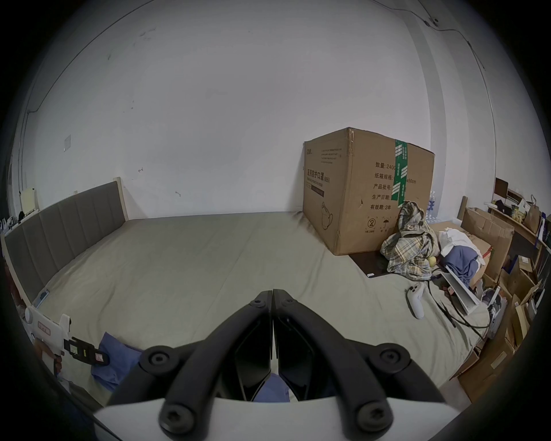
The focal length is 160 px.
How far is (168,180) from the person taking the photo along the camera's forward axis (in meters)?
1.030

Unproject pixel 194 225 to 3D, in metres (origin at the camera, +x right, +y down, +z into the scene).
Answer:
(-0.508, 0.026, 0.939)

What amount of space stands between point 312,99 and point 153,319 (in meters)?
1.407

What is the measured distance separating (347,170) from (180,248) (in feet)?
2.555

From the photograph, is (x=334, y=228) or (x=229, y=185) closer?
(x=334, y=228)

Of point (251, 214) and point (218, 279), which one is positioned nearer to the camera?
point (218, 279)

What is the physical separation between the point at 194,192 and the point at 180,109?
0.633 metres

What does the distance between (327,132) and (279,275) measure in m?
1.011

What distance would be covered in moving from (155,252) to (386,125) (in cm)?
180.8

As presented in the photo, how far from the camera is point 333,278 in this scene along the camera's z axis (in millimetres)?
509

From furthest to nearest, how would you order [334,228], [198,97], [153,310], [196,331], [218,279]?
[198,97], [334,228], [218,279], [153,310], [196,331]

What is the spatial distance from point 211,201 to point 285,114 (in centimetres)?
80.3

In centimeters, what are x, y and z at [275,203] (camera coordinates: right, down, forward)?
(-0.1, -12.6, 117.9)

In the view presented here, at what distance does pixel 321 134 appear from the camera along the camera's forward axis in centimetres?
102.0

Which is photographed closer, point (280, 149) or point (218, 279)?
point (218, 279)

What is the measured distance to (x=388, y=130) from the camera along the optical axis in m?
1.017

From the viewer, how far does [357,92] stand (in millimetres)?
894

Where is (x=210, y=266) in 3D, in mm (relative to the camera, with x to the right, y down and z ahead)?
(-242, 171, 562)

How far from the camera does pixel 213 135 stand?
95.6 centimetres

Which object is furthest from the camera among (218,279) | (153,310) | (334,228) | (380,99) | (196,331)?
(380,99)

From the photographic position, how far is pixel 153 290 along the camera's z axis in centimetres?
41.1

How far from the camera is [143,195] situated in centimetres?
103.6

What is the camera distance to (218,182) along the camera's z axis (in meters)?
1.081
